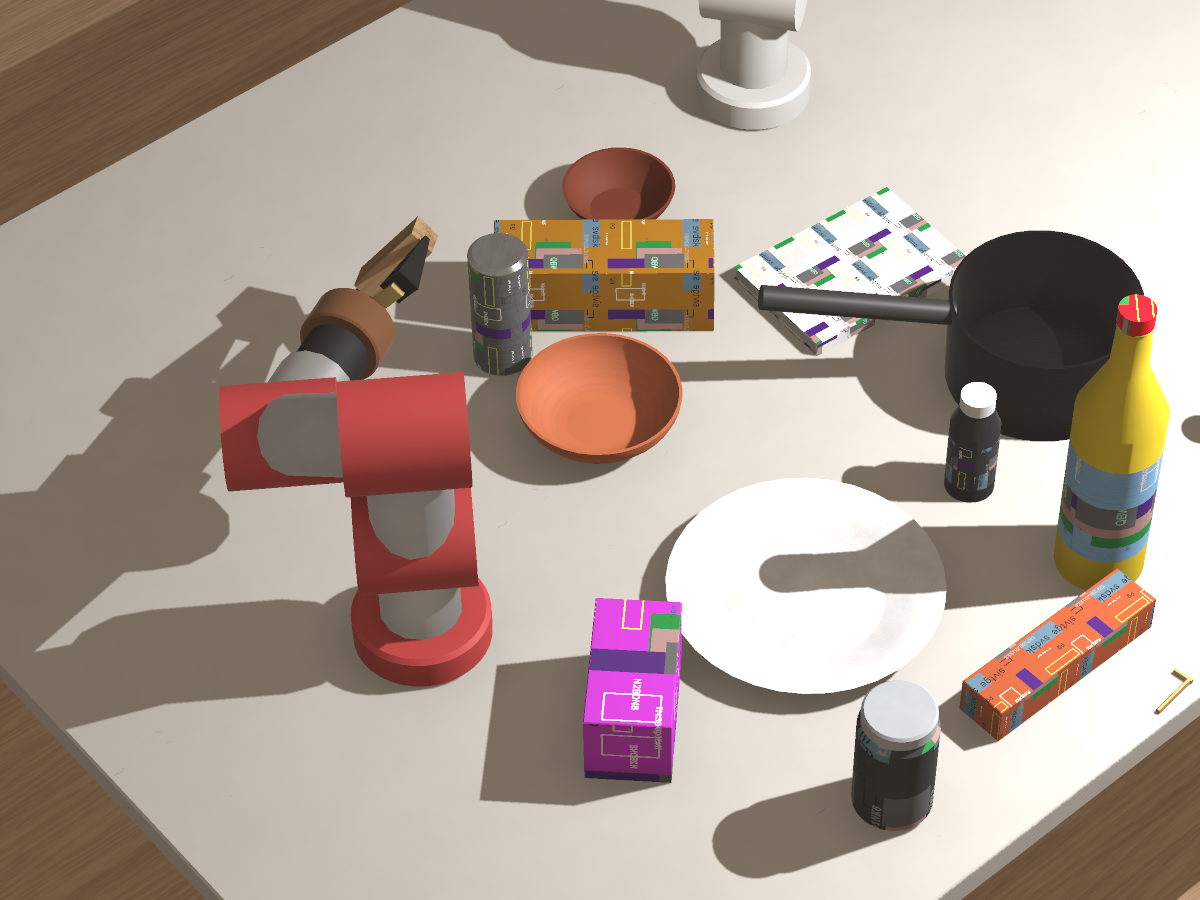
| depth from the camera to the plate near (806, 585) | 2.69 m |
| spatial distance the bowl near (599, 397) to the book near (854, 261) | 0.28 m |
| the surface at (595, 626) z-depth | 2.57 m |
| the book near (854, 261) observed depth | 2.93 m |
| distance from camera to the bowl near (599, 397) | 2.84 m |
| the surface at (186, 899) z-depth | 3.34 m |
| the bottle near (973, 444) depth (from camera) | 2.70 m |
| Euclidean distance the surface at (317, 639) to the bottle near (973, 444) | 0.57 m |
